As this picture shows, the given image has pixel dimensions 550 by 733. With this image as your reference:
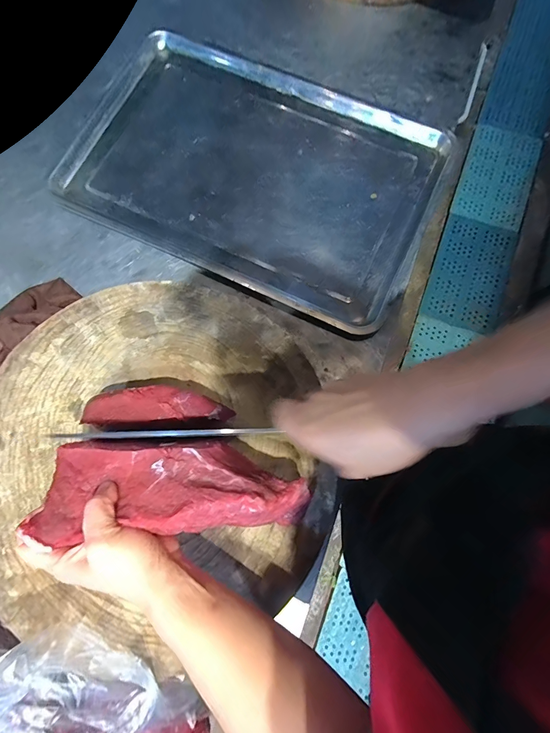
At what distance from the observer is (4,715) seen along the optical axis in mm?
277

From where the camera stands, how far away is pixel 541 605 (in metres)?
0.149

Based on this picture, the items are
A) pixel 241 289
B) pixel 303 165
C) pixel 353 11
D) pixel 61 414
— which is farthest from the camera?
pixel 353 11

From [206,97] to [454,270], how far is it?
3.847ft

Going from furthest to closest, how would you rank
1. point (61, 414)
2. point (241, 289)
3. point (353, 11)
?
point (353, 11) → point (241, 289) → point (61, 414)

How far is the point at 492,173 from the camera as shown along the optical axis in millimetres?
1437

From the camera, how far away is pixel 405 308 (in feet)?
4.285

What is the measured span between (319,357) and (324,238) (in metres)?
0.198

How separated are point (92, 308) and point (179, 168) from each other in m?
0.317

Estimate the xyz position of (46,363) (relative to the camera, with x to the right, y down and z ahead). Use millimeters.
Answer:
(-267, -3, 381)

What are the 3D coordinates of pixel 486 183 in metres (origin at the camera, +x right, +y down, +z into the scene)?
(0.929, -0.802, 1.432)

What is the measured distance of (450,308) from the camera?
132.4cm

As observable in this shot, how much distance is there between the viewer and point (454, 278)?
1354mm

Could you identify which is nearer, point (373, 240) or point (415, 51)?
point (373, 240)

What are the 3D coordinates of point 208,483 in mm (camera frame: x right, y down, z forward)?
(-54, 95, 265)

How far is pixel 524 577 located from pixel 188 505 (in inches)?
8.19

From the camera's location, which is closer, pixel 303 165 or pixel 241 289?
pixel 241 289

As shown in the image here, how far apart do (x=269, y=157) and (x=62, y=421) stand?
0.514 m

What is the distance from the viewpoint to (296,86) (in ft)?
1.855

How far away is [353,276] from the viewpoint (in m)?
0.509

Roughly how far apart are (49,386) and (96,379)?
55 millimetres

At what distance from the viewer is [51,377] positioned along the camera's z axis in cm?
37.8
